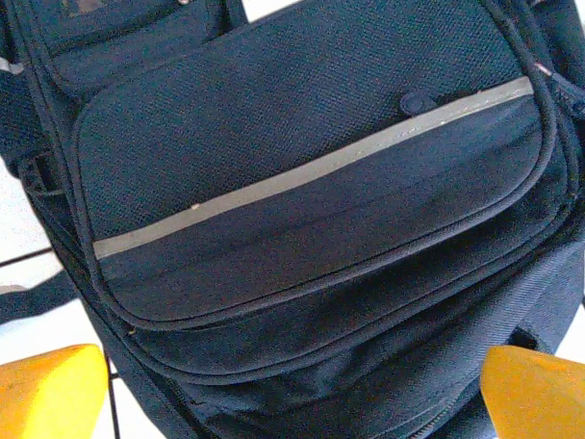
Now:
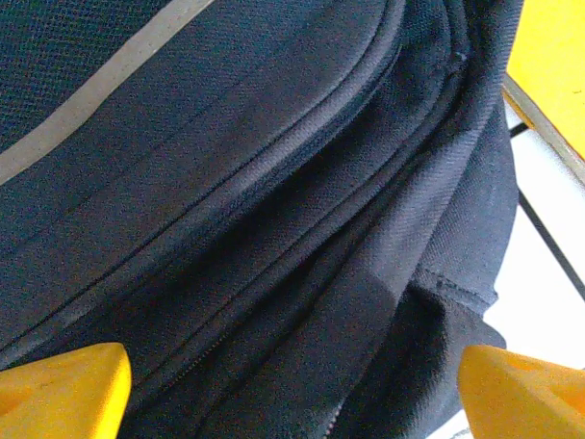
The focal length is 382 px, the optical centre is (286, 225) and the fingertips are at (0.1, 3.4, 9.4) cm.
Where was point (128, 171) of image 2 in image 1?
[339, 214]
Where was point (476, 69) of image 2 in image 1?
[583, 206]
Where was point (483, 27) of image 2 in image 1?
out of view
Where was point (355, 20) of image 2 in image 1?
[519, 163]
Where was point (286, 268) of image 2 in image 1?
[441, 296]
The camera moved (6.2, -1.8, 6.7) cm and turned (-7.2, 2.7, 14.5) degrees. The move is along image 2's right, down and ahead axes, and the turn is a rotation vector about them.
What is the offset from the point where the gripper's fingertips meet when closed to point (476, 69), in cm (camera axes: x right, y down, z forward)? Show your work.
In image 1: (583, 206)
Lens distortion: small
Corrected for the turn = (583, 206) rotated by (7.2, -2.7, -14.5) degrees = (543, 88)
Disparity in x = 543 - 476 = 67 px
Pixels from centre = 543 - 286 = 257 px
Depth = (focal length × move right - pixels from centre × move ahead) / disparity = (382 × 6.2 - 257 × 6.7) / 67 = (2368.4 - 1721.9) / 67 = 646.5 / 67 = 9.6 cm
Right of the camera = (x - centre x) × depth / focal length = (476 - 286) × 9.6 / 382 = 4.8 cm
Down from the camera = (y - centre y) × depth / focal length = (69 - 225) × 9.6 / 382 = -3.9 cm
From the fingertips = (right, down, depth) - fingertips = (4.8, -3.9, 9.6) - (0.1, 3.4, 9.4) = (4.7, -7.3, 0.2) cm
Would closing now pinch that exact spot? no
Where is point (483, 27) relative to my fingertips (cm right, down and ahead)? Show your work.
In image 1: out of view, so can't triangulate
Depth ≈ 10.4 cm
Right of the camera = (x - centre x) × depth / focal length = (483 - 286) × 10.4 / 382 = 5.4 cm
Down from the camera = (y - centre y) × depth / focal length = (27 - 225) × 10.4 / 382 = -5.4 cm
From the fingertips = (right, down, depth) - fingertips = (5.4, -5.4, 10.4) - (0.1, 3.4, 9.4) = (5.3, -8.8, 1.0) cm
Would closing now pinch that exact spot? no
